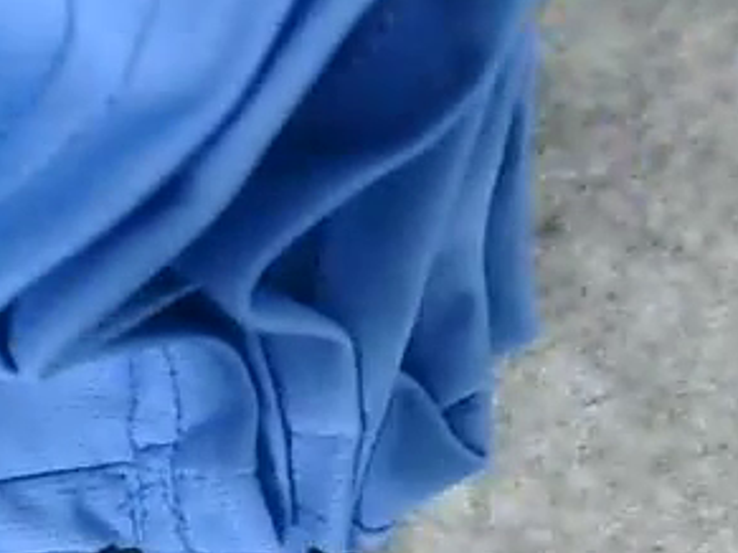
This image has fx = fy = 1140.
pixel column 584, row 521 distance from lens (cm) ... 17
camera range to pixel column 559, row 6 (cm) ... 14
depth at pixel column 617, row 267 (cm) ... 16
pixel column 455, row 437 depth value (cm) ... 14
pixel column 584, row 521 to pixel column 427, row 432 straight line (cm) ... 4
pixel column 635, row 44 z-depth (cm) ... 15
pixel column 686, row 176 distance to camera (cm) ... 15
